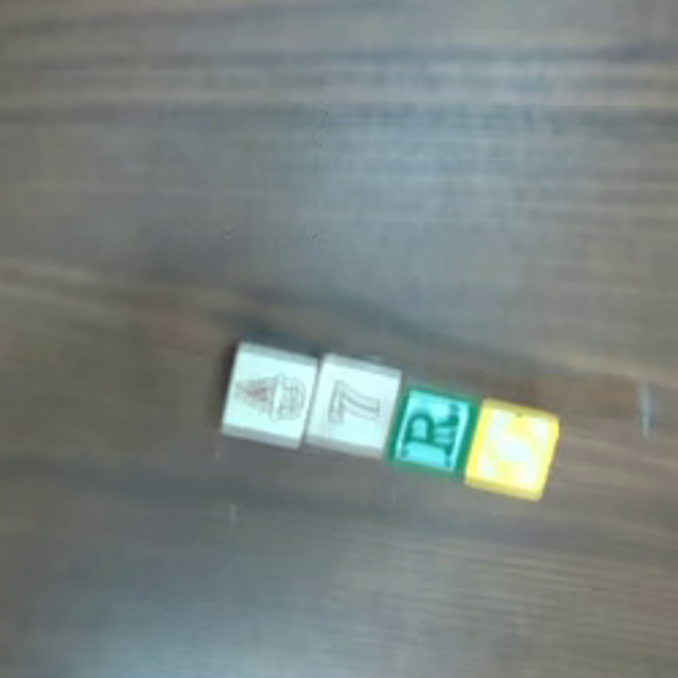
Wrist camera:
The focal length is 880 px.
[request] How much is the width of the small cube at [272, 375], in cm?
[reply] 2.8 cm
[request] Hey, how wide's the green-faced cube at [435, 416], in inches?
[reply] 1.1 in
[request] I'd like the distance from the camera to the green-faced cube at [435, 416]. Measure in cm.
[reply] 31.9 cm
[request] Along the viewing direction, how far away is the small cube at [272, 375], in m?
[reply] 0.312 m
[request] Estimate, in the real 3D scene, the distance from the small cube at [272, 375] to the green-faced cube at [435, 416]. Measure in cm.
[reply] 6.0 cm
